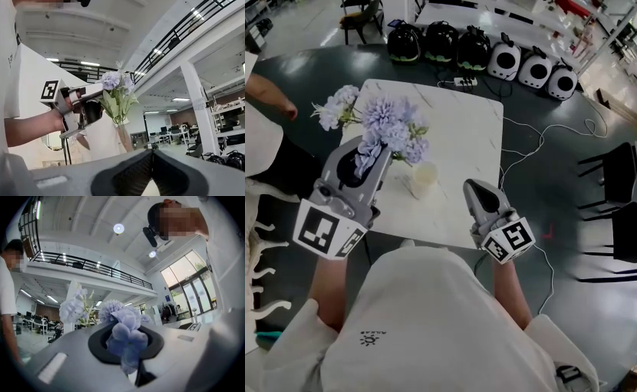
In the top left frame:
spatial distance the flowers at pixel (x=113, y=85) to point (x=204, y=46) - 2.06 m
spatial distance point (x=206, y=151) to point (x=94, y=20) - 6.27 m
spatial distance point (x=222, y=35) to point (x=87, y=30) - 5.61 m
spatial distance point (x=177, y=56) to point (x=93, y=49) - 5.33 m
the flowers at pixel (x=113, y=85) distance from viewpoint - 0.24 m
